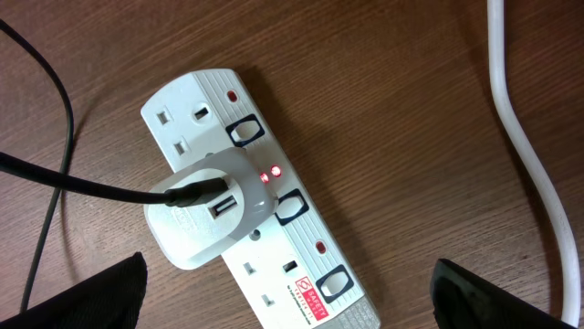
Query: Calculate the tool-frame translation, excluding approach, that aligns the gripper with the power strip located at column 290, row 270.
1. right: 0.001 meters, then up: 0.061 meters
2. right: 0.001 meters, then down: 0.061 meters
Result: 2.
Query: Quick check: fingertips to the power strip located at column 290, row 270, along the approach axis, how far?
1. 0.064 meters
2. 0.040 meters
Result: 1.
